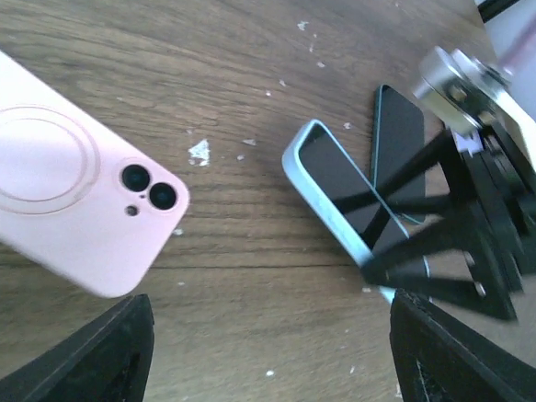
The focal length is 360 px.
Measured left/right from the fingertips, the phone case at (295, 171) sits 0.014 m right.
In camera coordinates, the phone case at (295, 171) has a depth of 0.205 m.
